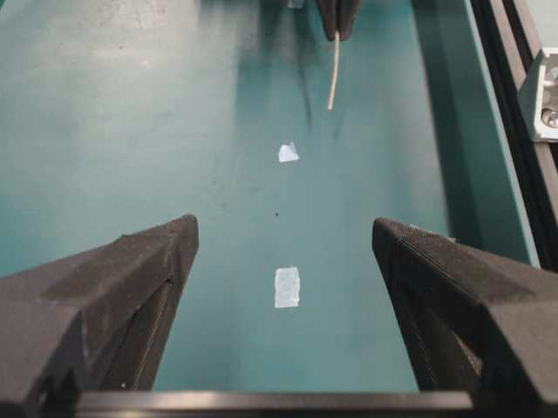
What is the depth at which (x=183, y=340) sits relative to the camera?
21.4 cm

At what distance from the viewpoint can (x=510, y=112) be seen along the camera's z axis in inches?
9.94

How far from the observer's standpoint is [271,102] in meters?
0.29

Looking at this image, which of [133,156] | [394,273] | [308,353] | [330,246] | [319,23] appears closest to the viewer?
[394,273]

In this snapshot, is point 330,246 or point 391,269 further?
point 330,246

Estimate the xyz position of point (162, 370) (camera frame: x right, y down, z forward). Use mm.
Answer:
(-40, 62, 208)

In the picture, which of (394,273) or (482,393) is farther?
(394,273)

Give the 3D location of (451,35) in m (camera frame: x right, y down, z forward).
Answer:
(0.106, -0.100, 0.322)

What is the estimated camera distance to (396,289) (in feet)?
0.47

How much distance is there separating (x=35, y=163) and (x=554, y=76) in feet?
0.77

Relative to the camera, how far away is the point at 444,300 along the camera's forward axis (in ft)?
0.35

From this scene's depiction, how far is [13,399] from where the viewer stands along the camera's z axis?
0.08 meters

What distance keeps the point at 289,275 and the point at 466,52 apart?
177 mm

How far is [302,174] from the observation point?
0.26 m

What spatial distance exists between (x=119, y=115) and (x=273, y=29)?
0.10m

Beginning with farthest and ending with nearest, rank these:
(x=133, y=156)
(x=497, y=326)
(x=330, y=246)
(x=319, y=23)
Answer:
(x=319, y=23) > (x=133, y=156) > (x=330, y=246) > (x=497, y=326)

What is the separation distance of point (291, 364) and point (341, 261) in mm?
50

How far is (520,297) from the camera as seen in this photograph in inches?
3.65

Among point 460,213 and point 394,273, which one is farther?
point 460,213

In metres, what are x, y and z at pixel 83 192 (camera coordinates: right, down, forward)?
(-0.085, -0.006, 0.252)

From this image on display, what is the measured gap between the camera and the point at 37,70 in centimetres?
29.7

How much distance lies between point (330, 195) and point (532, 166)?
86 mm

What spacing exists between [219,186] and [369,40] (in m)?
0.13
